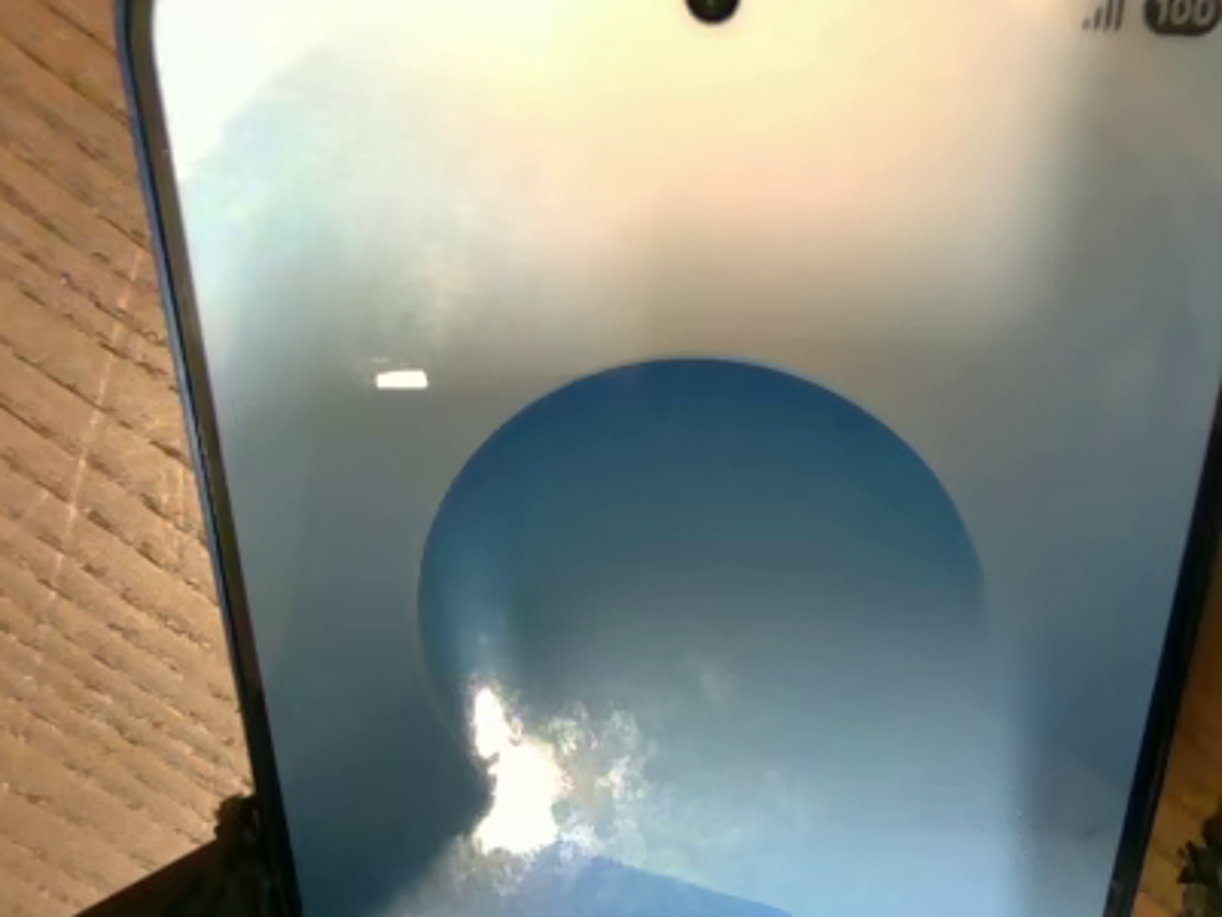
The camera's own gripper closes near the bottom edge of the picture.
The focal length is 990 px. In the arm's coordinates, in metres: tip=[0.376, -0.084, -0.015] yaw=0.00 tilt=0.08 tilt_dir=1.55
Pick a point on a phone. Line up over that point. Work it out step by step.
Phone: pixel (720, 300)
Where the gripper would land: (743, 891)
Gap right in the picture ≈ -0.002 m
Gap up in the picture ≈ 0.057 m
Picture right, in the arm's axes = (cos(yaw), sin(yaw)) = (cos(0.00), sin(0.00)) = (1.000, 0.000)
Picture up, in the arm's axes = (-sin(yaw), cos(yaw)) = (0.000, 1.000)
Move = gap right × picture right + gap up × picture up = -0.002 × (1.000, 0.000) + 0.057 × (0.000, 1.000) = (-0.002, 0.057) m
Target = tip + move = (0.376, -0.084) + (-0.002, 0.057) = (0.374, -0.027) m
Distance to move = √((-0.002)² + 0.057²) = 0.057 m
Lined up to begin with (within 0.02 m)? 0.057 ≥ 0.02, so no
